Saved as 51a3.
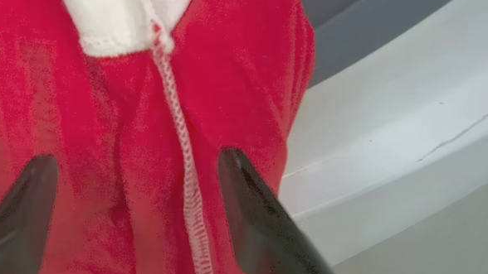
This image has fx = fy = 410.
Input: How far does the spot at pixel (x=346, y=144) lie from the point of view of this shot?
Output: ~16.7 cm
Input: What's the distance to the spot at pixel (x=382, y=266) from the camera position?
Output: ~48.2 cm
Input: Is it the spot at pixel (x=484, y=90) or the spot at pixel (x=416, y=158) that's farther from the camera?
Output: The spot at pixel (x=416, y=158)
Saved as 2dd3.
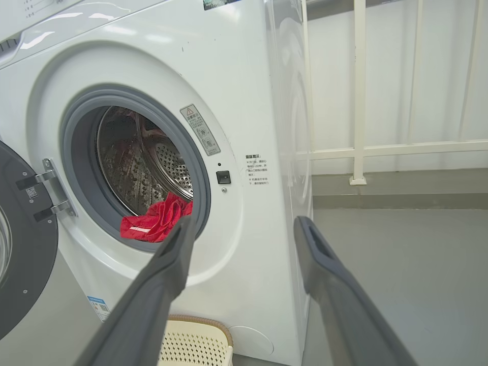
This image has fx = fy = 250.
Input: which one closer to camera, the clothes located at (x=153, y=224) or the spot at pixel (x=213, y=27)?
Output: The spot at pixel (x=213, y=27)
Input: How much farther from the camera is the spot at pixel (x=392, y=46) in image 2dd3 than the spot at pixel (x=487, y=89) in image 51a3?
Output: 68.1 cm
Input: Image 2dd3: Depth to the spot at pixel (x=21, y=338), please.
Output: ~67.3 cm
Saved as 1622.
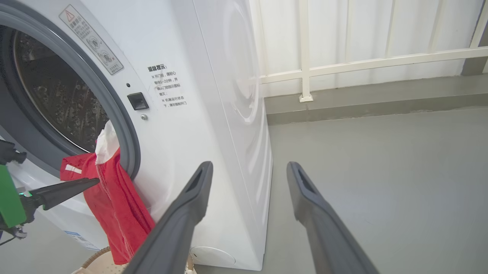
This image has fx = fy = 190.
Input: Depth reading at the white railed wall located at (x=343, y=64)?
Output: ~82.1 cm
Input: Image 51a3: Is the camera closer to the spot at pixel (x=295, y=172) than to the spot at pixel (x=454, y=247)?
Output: Yes
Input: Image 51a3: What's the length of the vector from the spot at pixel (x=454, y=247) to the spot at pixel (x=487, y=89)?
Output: ~43.1 cm
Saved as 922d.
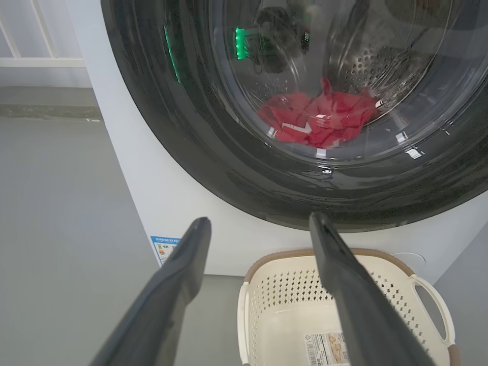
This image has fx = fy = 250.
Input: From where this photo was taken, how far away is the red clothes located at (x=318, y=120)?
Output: ~32.8 cm
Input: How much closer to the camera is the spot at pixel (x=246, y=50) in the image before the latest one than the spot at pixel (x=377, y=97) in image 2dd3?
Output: 52.0 cm
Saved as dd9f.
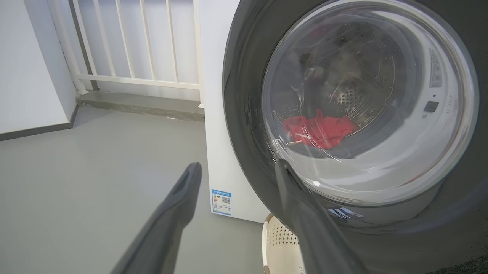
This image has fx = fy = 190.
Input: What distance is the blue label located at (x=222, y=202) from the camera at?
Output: ~56.0 cm
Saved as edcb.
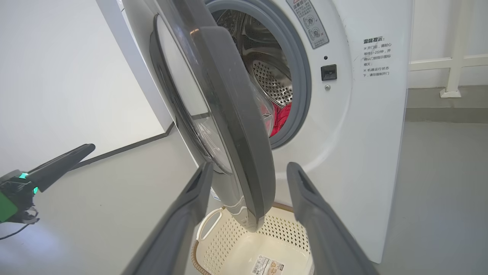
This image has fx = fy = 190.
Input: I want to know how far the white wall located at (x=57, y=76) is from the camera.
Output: ~133.6 cm
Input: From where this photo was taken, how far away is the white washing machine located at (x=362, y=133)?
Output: ~26.7 cm
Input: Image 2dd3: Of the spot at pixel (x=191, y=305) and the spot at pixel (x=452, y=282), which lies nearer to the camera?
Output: The spot at pixel (x=191, y=305)
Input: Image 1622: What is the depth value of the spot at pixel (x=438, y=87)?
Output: ~80.9 cm
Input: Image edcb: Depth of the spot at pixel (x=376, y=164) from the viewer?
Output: ~27.8 cm
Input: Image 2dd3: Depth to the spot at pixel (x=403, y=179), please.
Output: ~102.4 cm
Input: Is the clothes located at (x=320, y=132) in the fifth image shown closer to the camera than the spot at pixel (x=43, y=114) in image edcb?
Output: Yes
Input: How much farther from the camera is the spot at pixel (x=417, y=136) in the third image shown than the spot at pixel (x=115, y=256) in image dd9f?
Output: 22.1 cm
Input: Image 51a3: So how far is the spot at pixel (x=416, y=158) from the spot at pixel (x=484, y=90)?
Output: ~3.7 cm
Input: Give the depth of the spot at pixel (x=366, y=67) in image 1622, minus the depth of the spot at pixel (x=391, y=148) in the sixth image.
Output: 55.9 cm
